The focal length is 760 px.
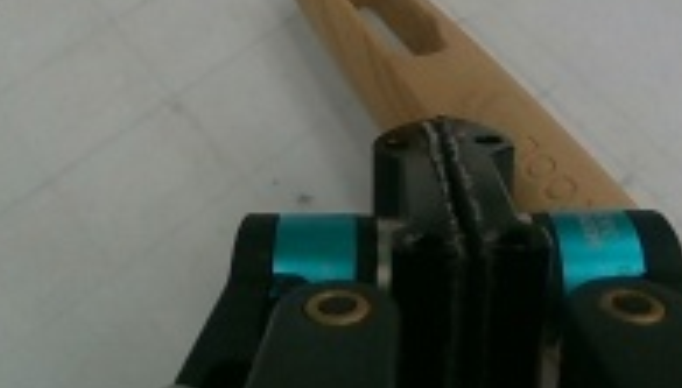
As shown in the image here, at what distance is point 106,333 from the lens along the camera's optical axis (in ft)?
0.357

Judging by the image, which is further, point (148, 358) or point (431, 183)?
point (148, 358)

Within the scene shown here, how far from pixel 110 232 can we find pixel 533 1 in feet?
0.265

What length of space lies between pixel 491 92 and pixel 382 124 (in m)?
0.020

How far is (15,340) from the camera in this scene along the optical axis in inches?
4.27

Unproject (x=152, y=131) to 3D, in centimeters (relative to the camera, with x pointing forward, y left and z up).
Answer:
(12.2, 3.0, 1.0)

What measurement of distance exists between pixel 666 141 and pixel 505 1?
3.6cm

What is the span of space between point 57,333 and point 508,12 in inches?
3.50

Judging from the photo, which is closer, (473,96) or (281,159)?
(473,96)

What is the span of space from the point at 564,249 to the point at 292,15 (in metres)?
0.072

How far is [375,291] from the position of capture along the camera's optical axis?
70 mm

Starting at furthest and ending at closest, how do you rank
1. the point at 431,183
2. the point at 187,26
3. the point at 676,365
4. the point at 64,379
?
the point at 187,26
the point at 64,379
the point at 431,183
the point at 676,365

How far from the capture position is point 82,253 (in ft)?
0.372

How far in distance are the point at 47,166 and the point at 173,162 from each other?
0.020 m

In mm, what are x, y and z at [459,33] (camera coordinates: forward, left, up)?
(103, -16, 22)

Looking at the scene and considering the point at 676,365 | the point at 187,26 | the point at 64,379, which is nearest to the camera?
the point at 676,365

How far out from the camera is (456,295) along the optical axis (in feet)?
0.244

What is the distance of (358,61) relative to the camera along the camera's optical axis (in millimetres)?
114

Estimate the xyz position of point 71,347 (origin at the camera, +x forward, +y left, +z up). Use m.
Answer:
(0.108, 0.037, -0.021)

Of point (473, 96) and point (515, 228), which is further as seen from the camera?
point (473, 96)

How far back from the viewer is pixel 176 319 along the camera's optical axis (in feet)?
0.359

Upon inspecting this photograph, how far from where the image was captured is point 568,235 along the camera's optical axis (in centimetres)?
7.8

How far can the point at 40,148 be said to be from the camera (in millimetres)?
120
